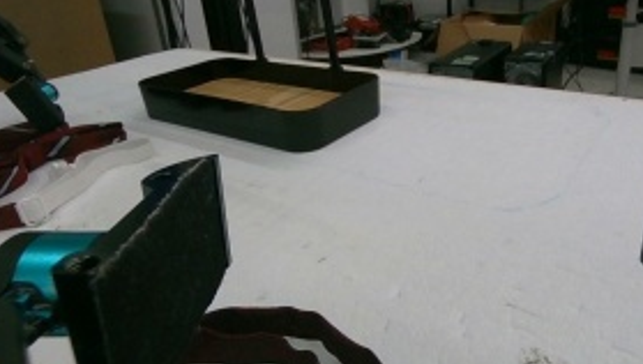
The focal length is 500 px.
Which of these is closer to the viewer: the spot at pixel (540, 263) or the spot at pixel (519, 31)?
the spot at pixel (540, 263)
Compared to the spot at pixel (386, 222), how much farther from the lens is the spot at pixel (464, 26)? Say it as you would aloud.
two thousand two hundred sixty-three millimetres
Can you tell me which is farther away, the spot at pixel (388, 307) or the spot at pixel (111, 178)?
the spot at pixel (111, 178)
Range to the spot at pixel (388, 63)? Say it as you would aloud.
two thousand nine hundred thirty-two millimetres
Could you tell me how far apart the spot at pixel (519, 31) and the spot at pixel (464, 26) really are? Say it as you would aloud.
three hundred seventeen millimetres
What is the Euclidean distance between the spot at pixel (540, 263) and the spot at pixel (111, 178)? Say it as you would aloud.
two hundred seventy millimetres
